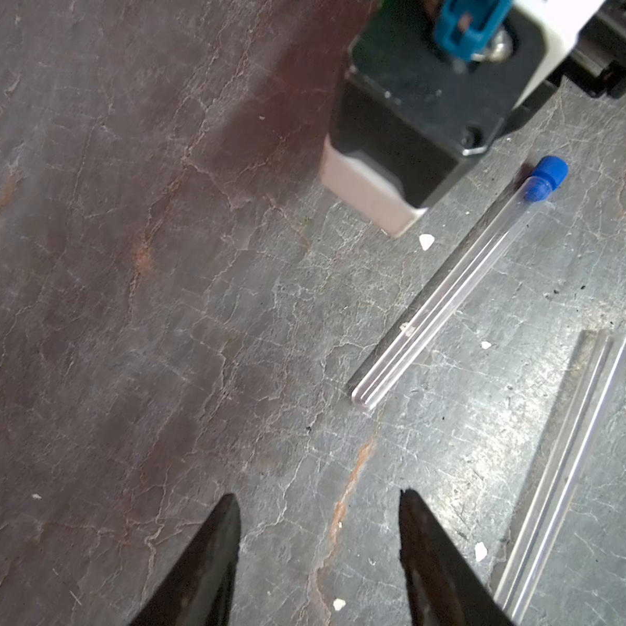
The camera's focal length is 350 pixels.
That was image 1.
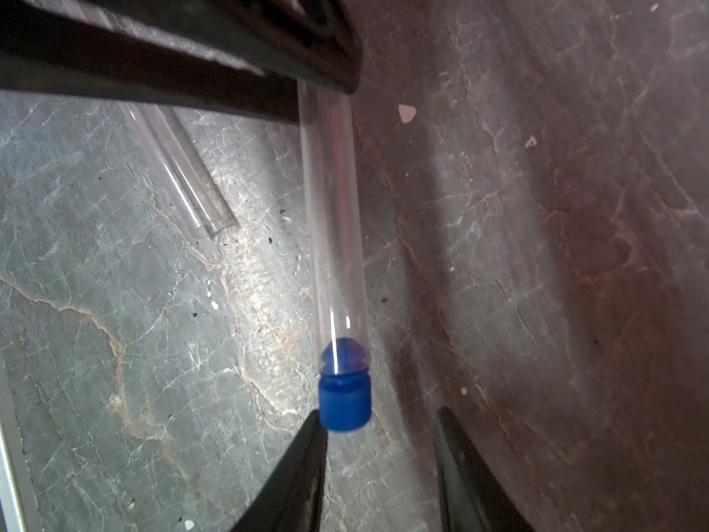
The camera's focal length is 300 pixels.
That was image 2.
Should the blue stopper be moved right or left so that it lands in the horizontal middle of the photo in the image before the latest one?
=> left
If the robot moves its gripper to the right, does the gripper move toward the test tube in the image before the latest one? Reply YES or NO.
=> YES
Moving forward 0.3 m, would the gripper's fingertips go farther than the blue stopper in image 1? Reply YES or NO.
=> YES
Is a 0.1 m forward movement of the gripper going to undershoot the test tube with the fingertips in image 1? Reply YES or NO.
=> YES
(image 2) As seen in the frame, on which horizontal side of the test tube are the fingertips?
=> right
